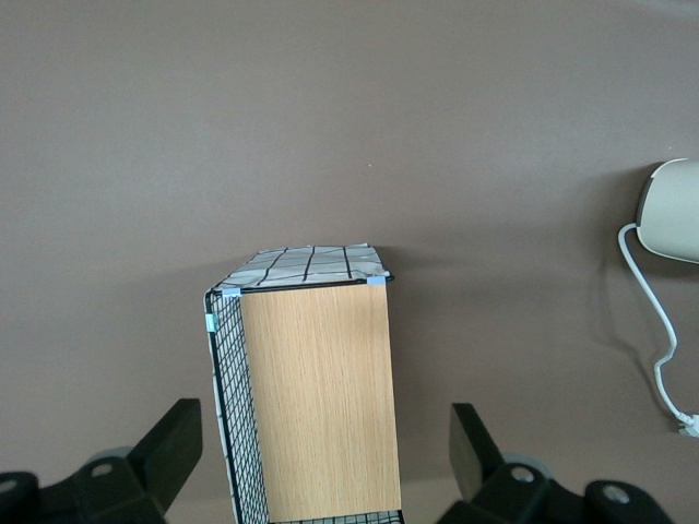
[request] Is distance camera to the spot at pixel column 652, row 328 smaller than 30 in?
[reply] yes
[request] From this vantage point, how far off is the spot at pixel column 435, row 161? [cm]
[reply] Approximately 56.0 cm.
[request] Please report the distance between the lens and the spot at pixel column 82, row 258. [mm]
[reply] Its depth is about 562 mm.
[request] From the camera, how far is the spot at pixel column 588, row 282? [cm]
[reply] Estimated at 59.1 cm.
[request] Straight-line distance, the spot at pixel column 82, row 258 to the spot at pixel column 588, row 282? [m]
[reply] Somewhere around 0.692 m.
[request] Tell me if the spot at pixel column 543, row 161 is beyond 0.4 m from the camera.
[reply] yes
